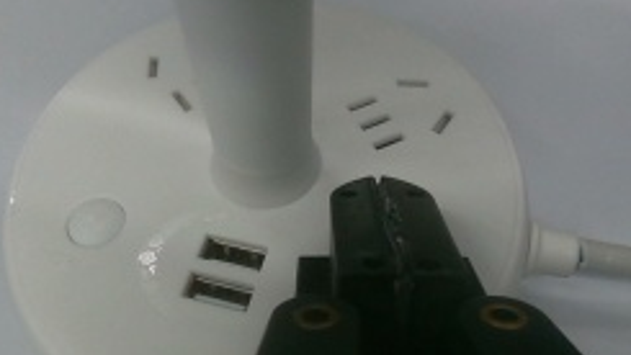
Width of the button please. Measure in cm.
=> around 1.2 cm
Please compare the stem and the button and say which is nearer to the camera.
=> the stem
Estimate the distance that separates the button located at column 94, row 225 and the stem located at column 245, row 34. Measure in cm.
=> around 6.5 cm
